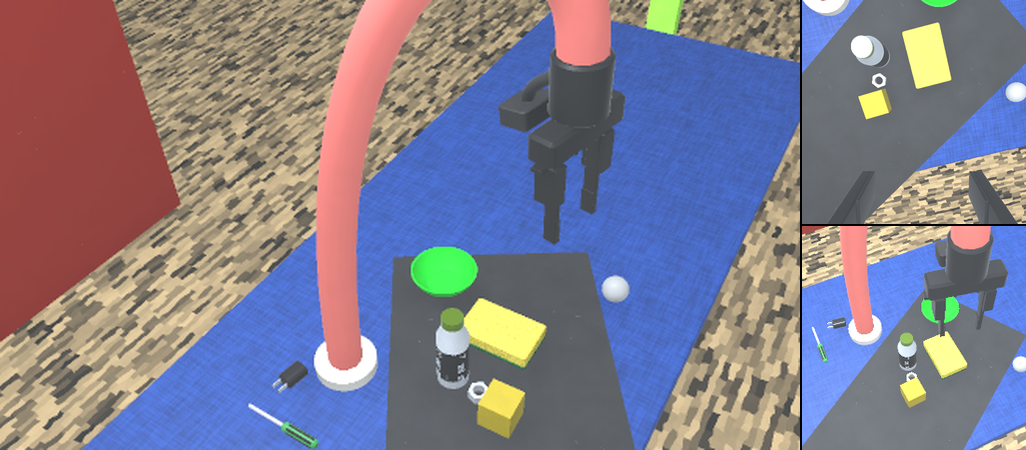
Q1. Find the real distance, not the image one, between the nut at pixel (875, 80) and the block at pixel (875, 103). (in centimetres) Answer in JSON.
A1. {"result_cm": 5.6}

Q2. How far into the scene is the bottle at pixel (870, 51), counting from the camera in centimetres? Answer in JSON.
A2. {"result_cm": 27.4}

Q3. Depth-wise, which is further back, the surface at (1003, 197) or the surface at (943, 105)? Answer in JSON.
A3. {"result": "surface at (1003, 197)"}

